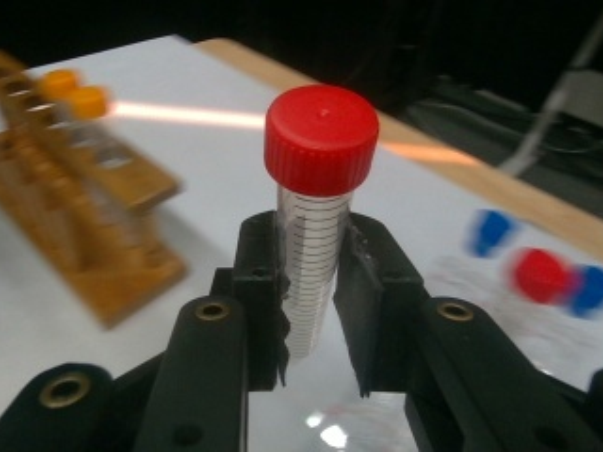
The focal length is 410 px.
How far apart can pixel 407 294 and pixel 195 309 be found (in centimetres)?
3.8

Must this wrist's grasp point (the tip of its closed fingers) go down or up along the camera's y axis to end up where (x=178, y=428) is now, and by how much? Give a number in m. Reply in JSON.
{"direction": "down", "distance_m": 0.017}

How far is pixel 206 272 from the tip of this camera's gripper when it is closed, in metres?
0.20

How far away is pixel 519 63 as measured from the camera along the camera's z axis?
193.8cm

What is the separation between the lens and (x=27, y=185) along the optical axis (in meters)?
0.23

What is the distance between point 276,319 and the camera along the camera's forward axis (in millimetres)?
76

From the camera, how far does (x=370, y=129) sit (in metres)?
0.06

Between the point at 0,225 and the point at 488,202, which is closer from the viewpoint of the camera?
the point at 0,225

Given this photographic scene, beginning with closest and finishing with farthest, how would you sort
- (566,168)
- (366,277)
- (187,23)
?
(366,277) → (187,23) → (566,168)

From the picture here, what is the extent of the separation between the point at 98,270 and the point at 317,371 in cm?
15.7

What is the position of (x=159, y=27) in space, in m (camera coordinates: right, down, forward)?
(-0.493, -0.689, 1.375)

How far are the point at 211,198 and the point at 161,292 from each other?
109 mm

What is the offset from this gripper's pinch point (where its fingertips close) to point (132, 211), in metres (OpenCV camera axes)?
(-0.090, -0.014, 0.100)

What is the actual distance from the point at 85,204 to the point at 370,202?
24.1 cm

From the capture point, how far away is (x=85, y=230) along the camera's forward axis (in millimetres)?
286

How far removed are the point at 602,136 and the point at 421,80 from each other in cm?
83.2

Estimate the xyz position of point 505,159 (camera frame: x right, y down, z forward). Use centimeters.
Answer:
(81.0, -26.7, 169.6)

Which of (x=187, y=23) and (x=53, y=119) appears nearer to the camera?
(x=53, y=119)

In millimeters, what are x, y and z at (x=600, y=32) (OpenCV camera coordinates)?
(900, -585, 1309)

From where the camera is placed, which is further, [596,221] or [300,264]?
[596,221]

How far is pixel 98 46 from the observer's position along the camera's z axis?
1.24 meters

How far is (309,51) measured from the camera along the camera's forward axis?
1546 millimetres

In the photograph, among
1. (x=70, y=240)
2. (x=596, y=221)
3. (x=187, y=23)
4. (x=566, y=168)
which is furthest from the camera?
(x=566, y=168)

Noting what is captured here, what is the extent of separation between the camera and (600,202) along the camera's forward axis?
1573 mm

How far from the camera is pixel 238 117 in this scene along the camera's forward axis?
458 millimetres

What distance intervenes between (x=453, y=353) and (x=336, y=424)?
0.19 metres

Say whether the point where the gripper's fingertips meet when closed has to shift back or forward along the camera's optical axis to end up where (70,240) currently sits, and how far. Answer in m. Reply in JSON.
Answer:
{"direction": "forward", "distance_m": 0.128}
